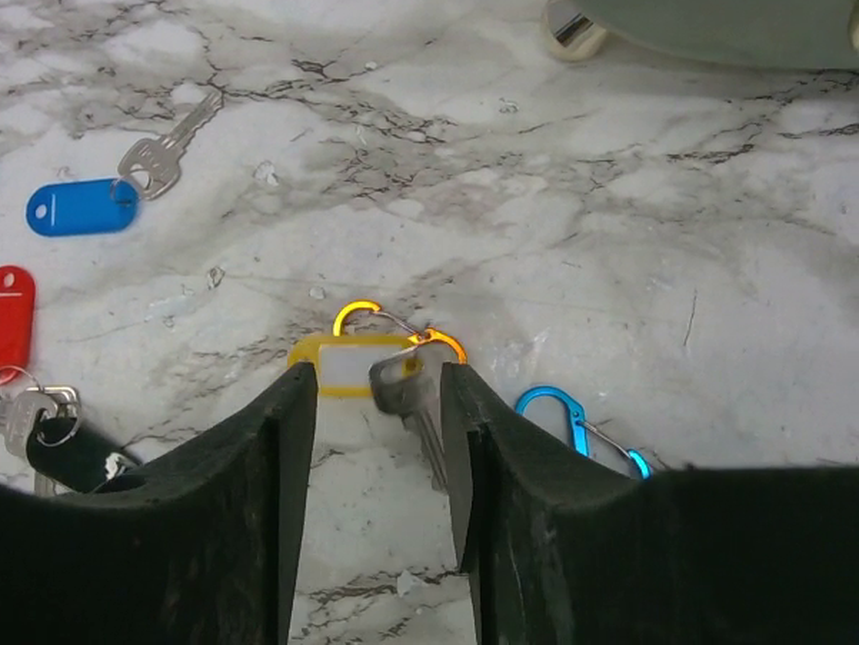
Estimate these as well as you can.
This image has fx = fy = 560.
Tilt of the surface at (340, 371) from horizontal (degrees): 8 degrees
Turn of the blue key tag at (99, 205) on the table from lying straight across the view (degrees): 3 degrees
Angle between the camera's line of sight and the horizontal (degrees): 83 degrees
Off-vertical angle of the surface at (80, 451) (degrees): 82 degrees
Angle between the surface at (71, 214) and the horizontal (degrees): 5 degrees
